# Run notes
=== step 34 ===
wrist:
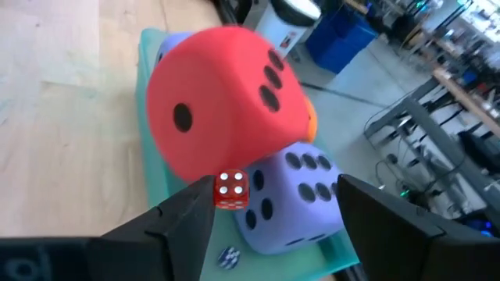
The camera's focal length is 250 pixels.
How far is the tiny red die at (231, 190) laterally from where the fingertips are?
1.9 centimeters left.

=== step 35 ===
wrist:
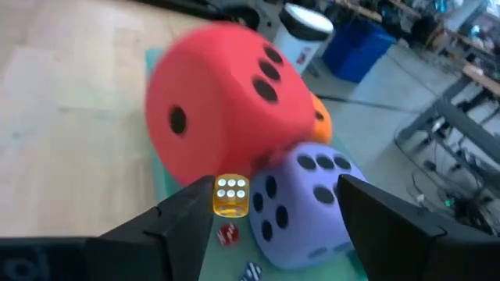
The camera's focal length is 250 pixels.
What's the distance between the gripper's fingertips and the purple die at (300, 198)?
About 7.4 centimeters.

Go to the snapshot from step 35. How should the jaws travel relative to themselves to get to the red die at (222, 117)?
2.4 centimeters left, 2.5 centimeters up, 2.2 centimeters forward.

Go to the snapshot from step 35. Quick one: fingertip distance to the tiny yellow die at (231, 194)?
About 1.9 centimeters.

